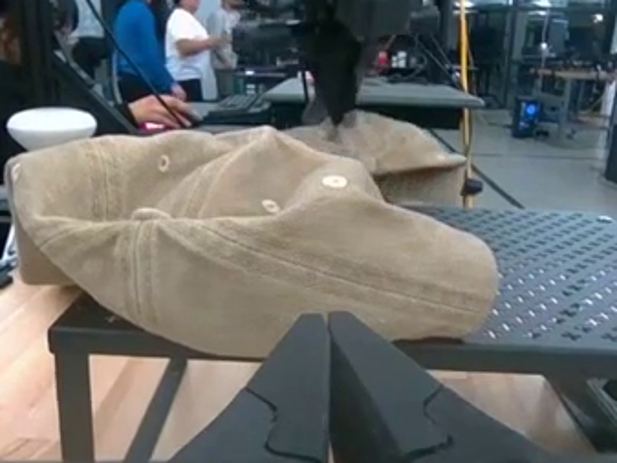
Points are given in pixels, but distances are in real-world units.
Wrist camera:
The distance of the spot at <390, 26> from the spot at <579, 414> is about 0.321 m.
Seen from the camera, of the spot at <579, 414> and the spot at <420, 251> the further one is the spot at <579, 414>.
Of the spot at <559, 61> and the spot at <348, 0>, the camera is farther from the spot at <559, 61>.
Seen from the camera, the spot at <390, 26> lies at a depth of 0.468 m.
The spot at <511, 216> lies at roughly 0.406 m from the camera.
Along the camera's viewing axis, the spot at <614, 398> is 0.441 m out.
